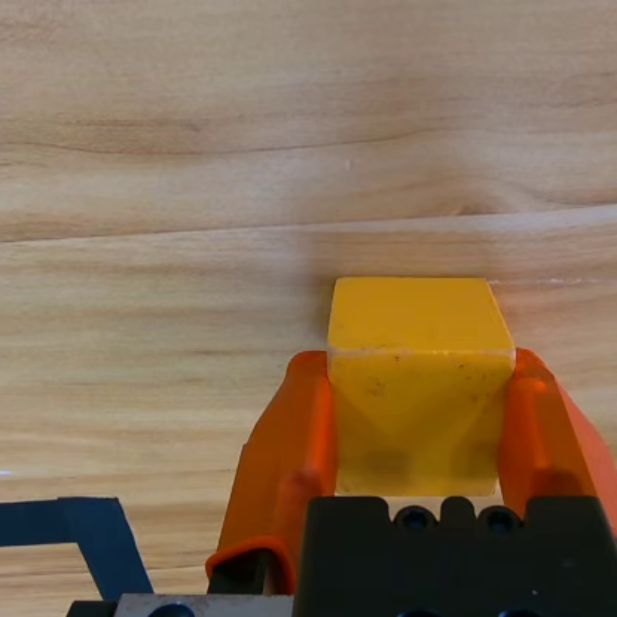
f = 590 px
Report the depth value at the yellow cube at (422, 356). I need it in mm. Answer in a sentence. I'd say 121 millimeters.
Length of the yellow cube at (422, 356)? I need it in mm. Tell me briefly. About 53 millimeters.
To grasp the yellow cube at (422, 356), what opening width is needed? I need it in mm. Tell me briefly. About 37 millimeters, judging by the image.
